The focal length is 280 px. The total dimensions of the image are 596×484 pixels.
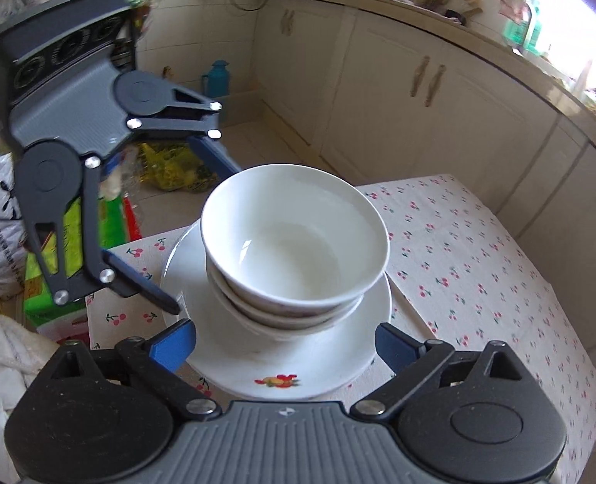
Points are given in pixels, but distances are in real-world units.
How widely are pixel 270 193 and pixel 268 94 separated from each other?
146.8 cm

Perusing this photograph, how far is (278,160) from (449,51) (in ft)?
3.003

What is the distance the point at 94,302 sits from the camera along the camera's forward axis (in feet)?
0.678

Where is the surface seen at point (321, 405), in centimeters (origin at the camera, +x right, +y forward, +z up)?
(0.5, 5.3, -3.4)

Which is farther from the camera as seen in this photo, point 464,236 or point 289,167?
point 464,236

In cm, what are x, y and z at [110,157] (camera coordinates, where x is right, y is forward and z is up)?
(-10.3, 12.9, 4.9)

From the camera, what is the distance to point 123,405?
4.6 cm

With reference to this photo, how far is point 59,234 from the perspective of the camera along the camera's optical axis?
0.328 feet

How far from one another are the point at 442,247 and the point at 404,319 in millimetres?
130

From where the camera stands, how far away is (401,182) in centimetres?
41.1

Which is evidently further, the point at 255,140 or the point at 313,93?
the point at 255,140

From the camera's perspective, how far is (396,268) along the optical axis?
29.7 centimetres

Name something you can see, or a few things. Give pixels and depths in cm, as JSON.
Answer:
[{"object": "top bowl", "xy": [296, 240], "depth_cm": 19.8}]

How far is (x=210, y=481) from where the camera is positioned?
0.102ft

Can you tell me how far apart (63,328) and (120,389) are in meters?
0.566

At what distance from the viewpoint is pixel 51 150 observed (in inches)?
3.93

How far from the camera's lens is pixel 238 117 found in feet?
4.807

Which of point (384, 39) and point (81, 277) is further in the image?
point (384, 39)
